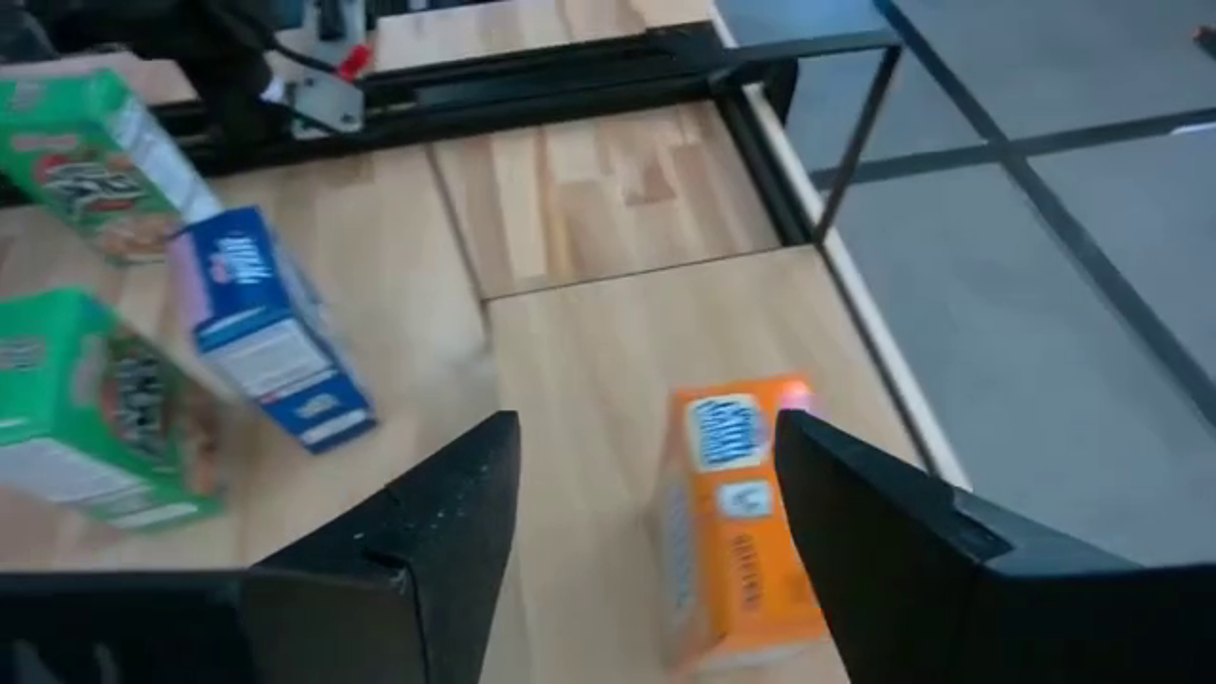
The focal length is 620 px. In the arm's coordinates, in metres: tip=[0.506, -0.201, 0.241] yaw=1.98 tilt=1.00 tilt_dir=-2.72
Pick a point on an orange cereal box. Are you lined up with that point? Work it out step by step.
Orange cereal box: at (738, 513)
Spot straight below the gripper: (644, 649)
Offset right in the image ~ 0.021 m
Offset up in the image ~ 0.009 m
Image right, in the arm's axes = (cos(yaw), sin(yaw)) = (cos(1.98), sin(1.98)) = (-0.398, 0.917)
Image up, in the arm's axes = (-sin(yaw), cos(yaw)) = (-0.917, -0.398)
Move = offset right * image right + offset up * image up = 0.021 * (-0.398, 0.917) + 0.009 * (-0.917, -0.398) = (-0.017, 0.016) m
Target = tip + move = (0.506, -0.201) + (-0.017, 0.016) = (0.489, -0.185) m
Length of the move = sqrt((-0.017)**2 + 0.016**2) = 0.023 m
Lined up (within 0.02 m)? 0.023 >= 0.02, so no
